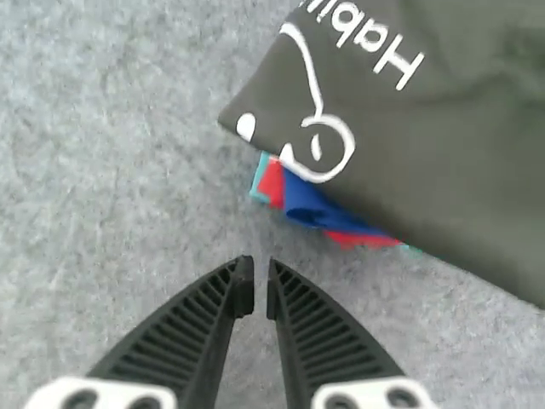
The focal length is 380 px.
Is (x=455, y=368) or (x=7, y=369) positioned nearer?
(x=7, y=369)

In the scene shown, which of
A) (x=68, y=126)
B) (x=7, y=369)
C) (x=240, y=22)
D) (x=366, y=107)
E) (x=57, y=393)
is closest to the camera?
(x=57, y=393)

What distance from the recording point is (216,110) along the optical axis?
0.23 meters

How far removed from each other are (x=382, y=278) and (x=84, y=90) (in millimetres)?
201

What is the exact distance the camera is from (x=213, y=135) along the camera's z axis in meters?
0.22

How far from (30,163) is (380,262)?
0.20 metres

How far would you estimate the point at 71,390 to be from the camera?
0.232 ft

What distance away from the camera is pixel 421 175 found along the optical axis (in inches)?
5.48

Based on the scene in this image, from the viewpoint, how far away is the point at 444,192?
138 millimetres

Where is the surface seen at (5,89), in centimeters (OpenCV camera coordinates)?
(-15.0, -6.3, 20.9)

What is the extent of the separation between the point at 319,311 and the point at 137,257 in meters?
0.14

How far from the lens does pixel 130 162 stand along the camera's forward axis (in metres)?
0.21

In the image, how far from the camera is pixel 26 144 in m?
0.21

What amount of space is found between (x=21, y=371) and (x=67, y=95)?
0.475 feet

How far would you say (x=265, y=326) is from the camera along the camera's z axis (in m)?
0.21

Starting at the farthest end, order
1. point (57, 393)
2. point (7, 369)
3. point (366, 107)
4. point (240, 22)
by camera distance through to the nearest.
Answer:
point (240, 22), point (7, 369), point (366, 107), point (57, 393)

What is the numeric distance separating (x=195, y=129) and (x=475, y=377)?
218mm

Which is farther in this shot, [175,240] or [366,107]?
[175,240]

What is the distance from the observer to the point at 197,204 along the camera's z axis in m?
0.22

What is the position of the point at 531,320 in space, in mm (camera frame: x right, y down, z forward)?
(155, 71, 237)

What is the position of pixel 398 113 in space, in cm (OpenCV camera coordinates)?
(4.3, -3.4, 14.2)

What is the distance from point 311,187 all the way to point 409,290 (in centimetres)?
10.3

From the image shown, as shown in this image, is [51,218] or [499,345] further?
[499,345]
